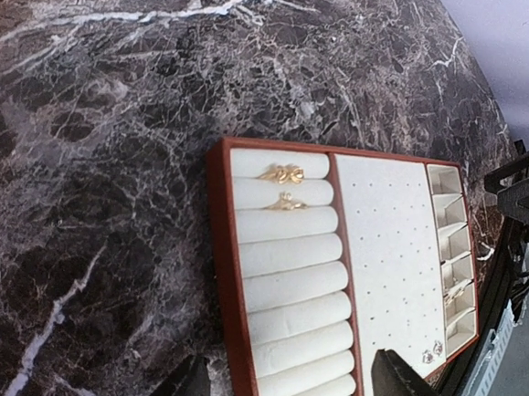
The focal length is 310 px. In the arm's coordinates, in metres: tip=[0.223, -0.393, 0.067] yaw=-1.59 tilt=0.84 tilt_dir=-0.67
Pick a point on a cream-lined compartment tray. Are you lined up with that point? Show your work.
Cream-lined compartment tray: at (343, 255)
Going straight down, the gripper lands at: (249, 350)
Gap right in the picture ≈ 0.051 m
Gap up in the picture ≈ 0.040 m
Picture right, in the arm's axes = (cos(yaw), sin(yaw)) = (cos(-1.59), sin(-1.59)) = (-0.019, -1.000)
Picture up, in the arm's axes = (-sin(yaw), cos(yaw)) = (1.000, -0.019)
Move = gap right * picture right + gap up * picture up = 0.051 * (-0.019, -1.000) + 0.040 * (1.000, -0.019) = (0.039, -0.052) m
Goal = tip + move = (0.223, -0.393) + (0.039, -0.052) = (0.262, -0.445) m
Distance to move = sqrt(0.039^2 + (-0.052)^2) = 0.065 m
Lined up (within 0.02 m)? 0.065 >= 0.02, so no
